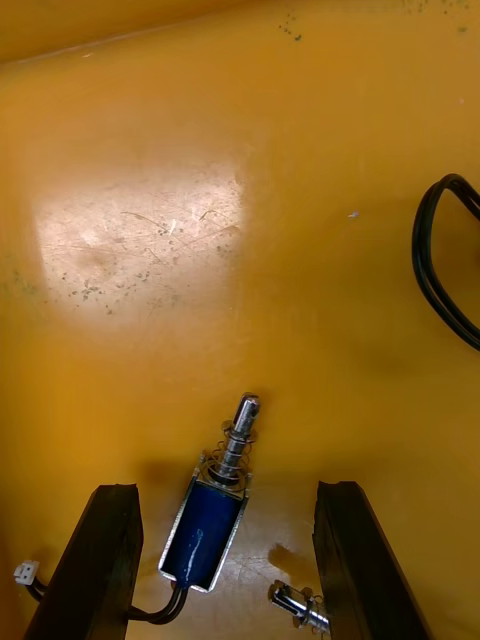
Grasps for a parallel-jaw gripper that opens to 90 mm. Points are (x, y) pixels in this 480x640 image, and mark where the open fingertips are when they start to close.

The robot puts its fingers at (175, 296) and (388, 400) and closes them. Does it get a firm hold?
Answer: No

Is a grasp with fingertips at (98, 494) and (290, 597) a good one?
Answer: Yes

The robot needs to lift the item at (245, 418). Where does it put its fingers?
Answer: [[145, 481], [274, 538]]

